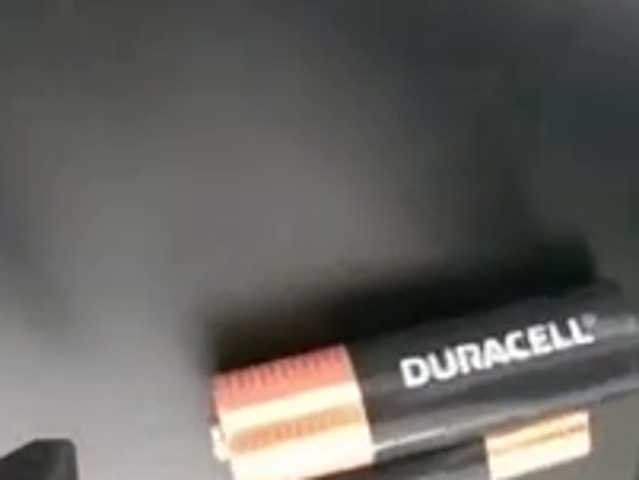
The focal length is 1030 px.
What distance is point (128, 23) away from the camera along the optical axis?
0.103 m

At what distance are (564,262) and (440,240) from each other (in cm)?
1.7

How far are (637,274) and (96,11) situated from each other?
0.073 m

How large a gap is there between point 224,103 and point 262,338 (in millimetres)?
30

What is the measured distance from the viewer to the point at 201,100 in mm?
109

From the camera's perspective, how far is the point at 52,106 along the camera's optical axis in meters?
0.105

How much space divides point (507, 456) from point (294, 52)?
5.9 centimetres

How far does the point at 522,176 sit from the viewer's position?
4.77 inches

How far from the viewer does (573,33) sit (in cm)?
11.3

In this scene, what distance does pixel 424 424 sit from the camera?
0.122 meters

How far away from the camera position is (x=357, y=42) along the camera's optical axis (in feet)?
0.358

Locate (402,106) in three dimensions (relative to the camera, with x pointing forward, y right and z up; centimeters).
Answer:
(11.4, 0.9, 1.4)

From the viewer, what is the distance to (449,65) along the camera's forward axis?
0.112 meters

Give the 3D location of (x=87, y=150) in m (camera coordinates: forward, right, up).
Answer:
(0.108, -0.025, 0.009)

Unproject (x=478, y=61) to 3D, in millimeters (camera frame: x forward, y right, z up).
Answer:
(113, 16, 19)

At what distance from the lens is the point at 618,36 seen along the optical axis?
0.377ft
